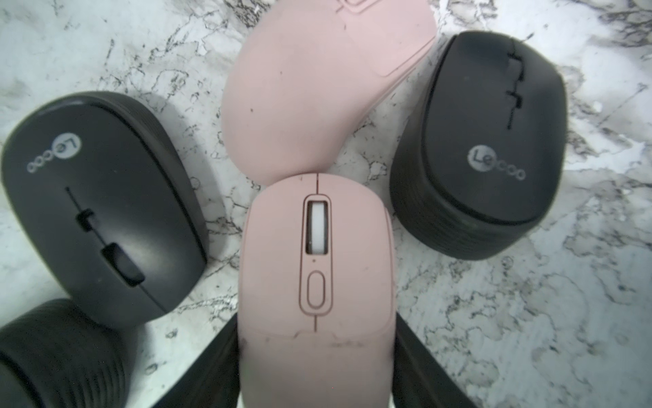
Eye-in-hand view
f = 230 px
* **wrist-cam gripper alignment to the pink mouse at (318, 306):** Left 1 mm, then up 31 mm.
